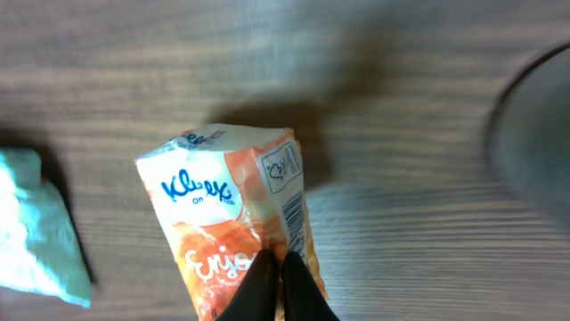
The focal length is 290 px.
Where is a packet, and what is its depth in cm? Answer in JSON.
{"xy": [223, 174], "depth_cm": 8.7}
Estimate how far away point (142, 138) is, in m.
0.148
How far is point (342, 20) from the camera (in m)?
0.111
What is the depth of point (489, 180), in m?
0.129
